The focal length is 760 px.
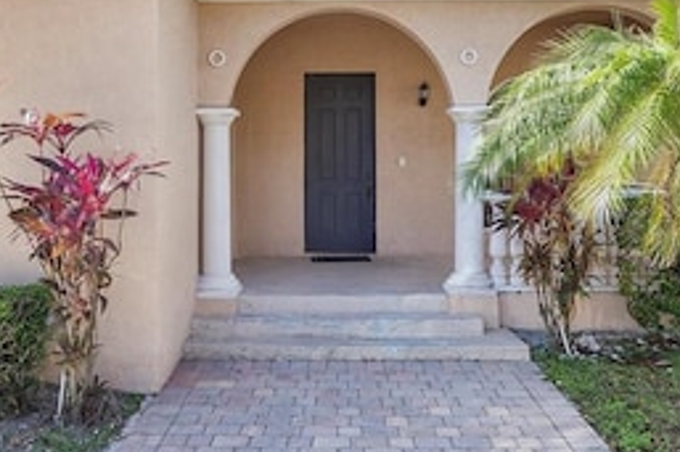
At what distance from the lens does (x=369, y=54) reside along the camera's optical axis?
12383mm

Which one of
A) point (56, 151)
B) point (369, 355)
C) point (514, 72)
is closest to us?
point (56, 151)

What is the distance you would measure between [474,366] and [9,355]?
15.2 feet

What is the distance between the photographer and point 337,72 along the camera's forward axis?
12.4 metres

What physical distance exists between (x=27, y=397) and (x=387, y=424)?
10.2ft

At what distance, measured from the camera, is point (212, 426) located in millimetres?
6432

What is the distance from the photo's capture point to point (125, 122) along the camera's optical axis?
6.89 m

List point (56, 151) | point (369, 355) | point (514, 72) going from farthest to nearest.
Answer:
point (514, 72)
point (369, 355)
point (56, 151)

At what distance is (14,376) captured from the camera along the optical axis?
6416mm

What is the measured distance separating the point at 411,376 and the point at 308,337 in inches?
51.7

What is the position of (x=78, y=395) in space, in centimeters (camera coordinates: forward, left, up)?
(649, 222, -140)

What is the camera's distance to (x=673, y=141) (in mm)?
5548

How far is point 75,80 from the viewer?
6.85m

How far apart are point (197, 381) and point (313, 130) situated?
5893 mm

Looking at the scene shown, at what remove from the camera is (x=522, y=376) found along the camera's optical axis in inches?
314

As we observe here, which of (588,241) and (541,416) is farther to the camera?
(588,241)

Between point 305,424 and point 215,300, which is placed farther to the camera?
point 215,300

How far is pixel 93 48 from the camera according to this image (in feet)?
22.4

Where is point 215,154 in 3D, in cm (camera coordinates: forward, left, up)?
(910, 152, 90)

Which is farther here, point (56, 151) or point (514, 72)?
point (514, 72)

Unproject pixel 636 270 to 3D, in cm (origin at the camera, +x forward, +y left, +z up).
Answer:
(879, -333, -46)

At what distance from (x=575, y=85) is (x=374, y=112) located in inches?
277

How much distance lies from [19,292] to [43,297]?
20cm
